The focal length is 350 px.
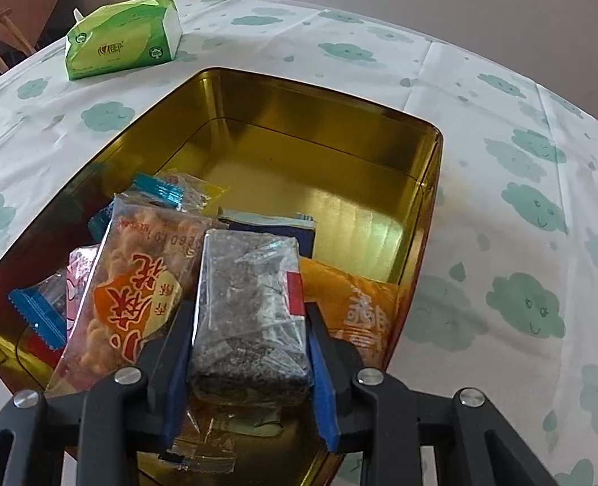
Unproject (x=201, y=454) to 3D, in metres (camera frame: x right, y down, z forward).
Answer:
(-0.031, 0.076, 0.103)

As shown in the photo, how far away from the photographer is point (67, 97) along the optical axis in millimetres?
294

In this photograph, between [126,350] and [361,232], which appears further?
[361,232]

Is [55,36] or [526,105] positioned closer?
[526,105]

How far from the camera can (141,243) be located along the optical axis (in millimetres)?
125

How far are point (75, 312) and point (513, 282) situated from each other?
24.1 cm

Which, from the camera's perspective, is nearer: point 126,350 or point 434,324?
point 126,350

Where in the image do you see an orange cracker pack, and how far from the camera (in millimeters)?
[135, 290], 113 millimeters

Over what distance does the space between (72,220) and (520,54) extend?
1.179 metres

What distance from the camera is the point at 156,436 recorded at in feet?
0.206

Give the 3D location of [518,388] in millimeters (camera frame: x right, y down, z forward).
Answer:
(126, 82, 154)

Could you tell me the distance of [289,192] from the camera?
22.5cm

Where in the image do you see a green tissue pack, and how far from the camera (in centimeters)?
[121,39], 29.2 centimeters

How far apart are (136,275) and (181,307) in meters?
0.025

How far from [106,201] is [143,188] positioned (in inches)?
1.32

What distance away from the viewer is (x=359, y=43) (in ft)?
1.216

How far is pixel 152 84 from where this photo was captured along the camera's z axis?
300 mm

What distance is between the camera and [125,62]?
311 mm

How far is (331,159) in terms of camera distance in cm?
24.1
